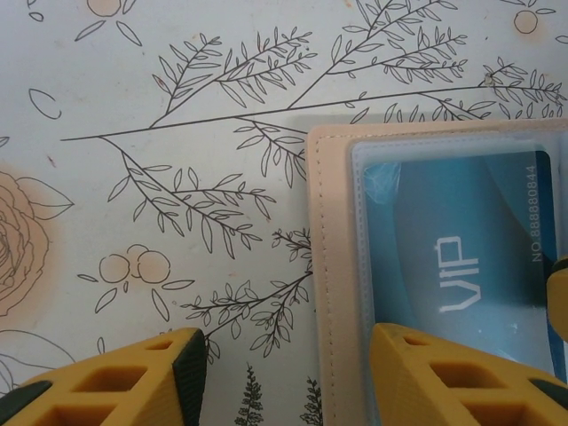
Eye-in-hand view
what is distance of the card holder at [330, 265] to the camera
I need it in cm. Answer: 10.0 centimeters or so.
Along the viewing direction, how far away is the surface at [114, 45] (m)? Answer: 0.099 meters from the camera.
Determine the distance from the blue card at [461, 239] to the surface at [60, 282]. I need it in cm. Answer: About 11.3 centimeters, straight-line.
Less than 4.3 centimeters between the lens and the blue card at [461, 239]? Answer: No.
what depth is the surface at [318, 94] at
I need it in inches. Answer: It's roughly 4.2 inches from the lens.
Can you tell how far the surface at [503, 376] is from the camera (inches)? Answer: 2.5 inches or so.
